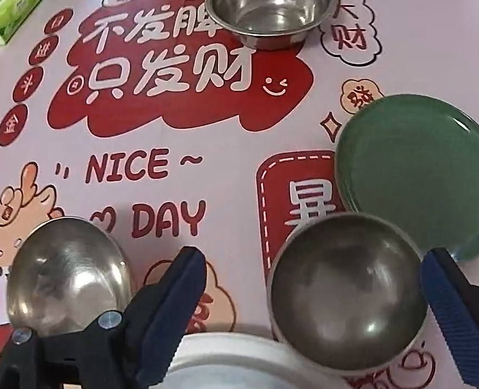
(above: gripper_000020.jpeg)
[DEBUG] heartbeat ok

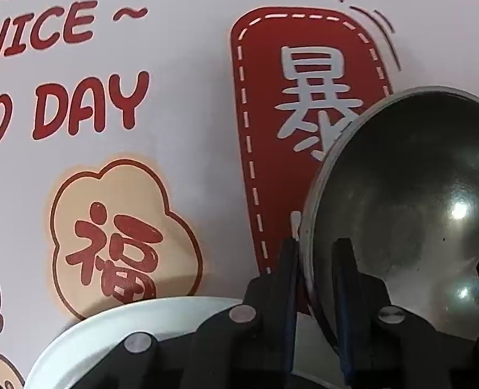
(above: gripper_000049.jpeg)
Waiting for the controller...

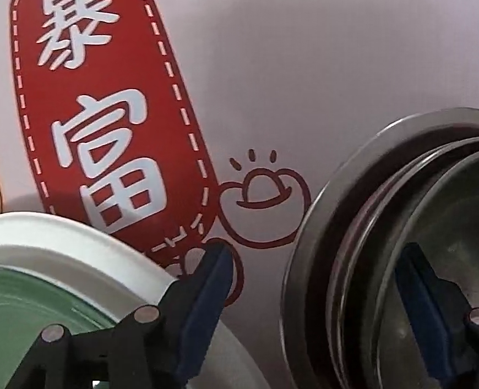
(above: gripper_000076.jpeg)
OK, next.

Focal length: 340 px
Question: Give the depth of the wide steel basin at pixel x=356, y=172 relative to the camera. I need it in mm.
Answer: From where the picture was taken, the wide steel basin at pixel x=356, y=172 is about 105 mm away.

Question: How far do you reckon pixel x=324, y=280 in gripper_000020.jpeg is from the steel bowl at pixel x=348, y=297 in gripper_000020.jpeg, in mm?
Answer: The distance from pixel x=324, y=280 in gripper_000020.jpeg to the steel bowl at pixel x=348, y=297 in gripper_000020.jpeg is 22 mm.

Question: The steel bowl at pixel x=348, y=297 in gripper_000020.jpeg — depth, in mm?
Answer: In camera coordinates, the steel bowl at pixel x=348, y=297 in gripper_000020.jpeg has a depth of 225 mm.

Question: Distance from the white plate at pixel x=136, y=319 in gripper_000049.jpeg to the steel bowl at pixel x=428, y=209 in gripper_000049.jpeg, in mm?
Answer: distance from the steel bowl at pixel x=428, y=209 in gripper_000049.jpeg to the white plate at pixel x=136, y=319 in gripper_000049.jpeg is roughly 135 mm

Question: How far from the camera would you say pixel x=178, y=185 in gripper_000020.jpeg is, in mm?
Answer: The distance between the lens and pixel x=178, y=185 in gripper_000020.jpeg is 312 mm.

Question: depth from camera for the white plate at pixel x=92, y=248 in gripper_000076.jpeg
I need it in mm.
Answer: The scene depth at the white plate at pixel x=92, y=248 in gripper_000076.jpeg is 138 mm.

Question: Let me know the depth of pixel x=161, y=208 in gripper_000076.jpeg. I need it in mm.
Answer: The camera is separated from pixel x=161, y=208 in gripper_000076.jpeg by 157 mm.

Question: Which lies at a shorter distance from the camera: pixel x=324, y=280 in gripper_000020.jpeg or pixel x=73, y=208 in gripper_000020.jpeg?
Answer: From the camera's viewpoint, the closer of pixel x=324, y=280 in gripper_000020.jpeg and pixel x=73, y=208 in gripper_000020.jpeg is pixel x=324, y=280 in gripper_000020.jpeg.

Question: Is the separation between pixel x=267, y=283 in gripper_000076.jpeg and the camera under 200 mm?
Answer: Yes.

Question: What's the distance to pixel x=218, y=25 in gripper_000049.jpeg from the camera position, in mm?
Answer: The camera is separated from pixel x=218, y=25 in gripper_000049.jpeg by 180 mm.

